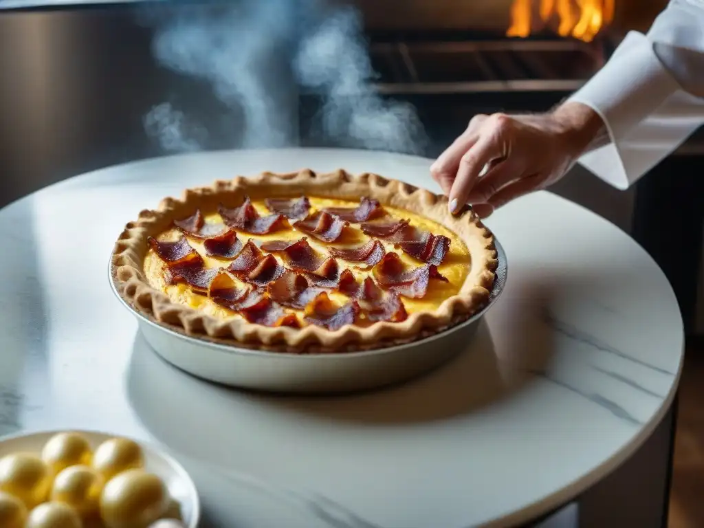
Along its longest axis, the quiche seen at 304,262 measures 25.9 cm.
